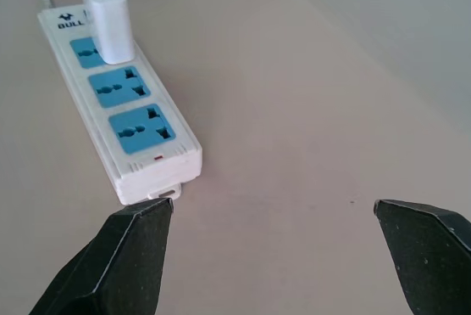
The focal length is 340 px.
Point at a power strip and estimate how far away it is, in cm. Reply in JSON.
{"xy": [148, 149], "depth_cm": 20.6}
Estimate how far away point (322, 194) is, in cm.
25.7
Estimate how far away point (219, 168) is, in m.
0.253
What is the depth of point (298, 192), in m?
0.254
